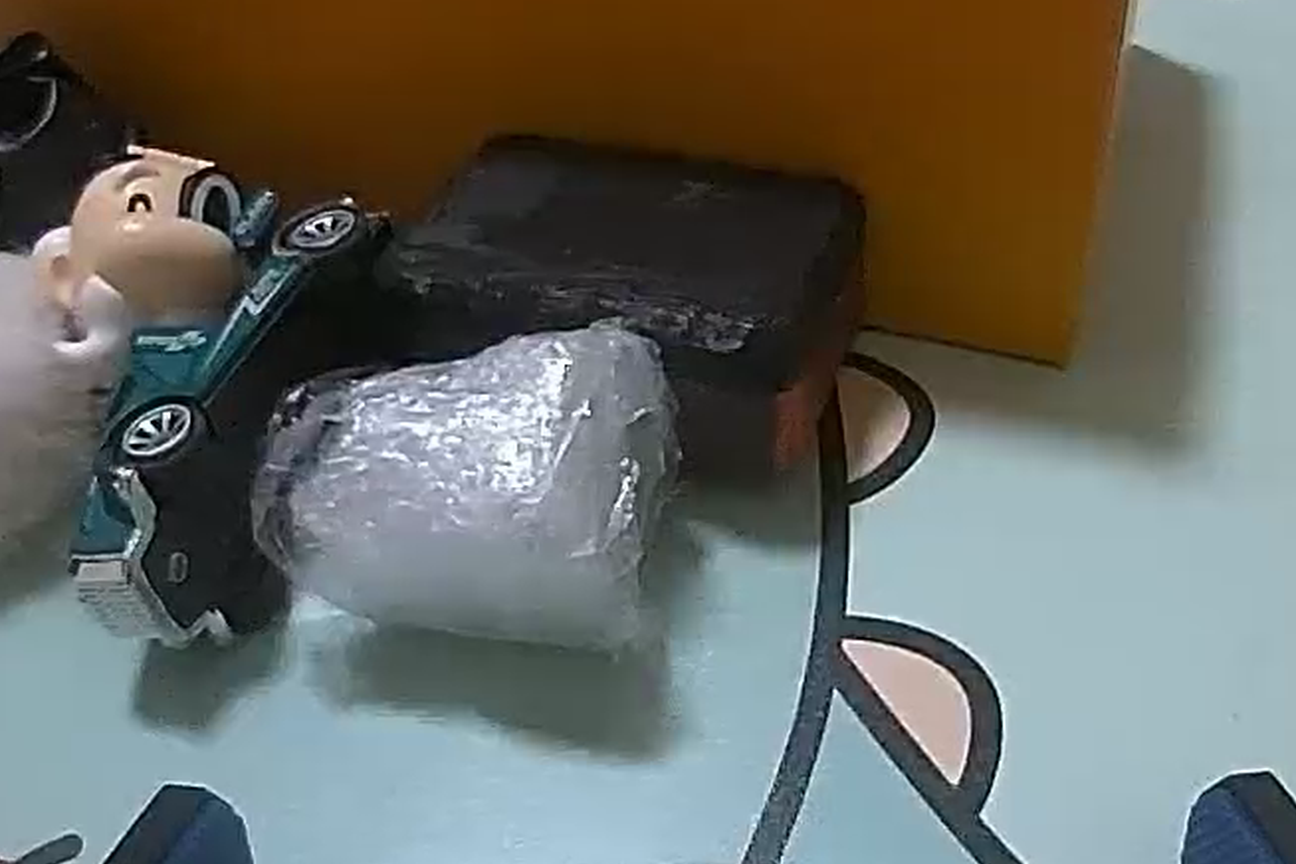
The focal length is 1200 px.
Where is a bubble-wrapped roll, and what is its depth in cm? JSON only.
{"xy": [478, 482], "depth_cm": 14.8}
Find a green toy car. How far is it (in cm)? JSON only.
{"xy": [211, 403], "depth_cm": 15.5}
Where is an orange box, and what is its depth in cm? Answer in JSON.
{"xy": [557, 46], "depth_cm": 18.8}
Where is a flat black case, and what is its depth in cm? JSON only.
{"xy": [637, 264], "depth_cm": 17.3}
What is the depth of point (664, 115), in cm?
19.2
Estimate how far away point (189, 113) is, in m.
0.223
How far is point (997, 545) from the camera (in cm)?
17.5
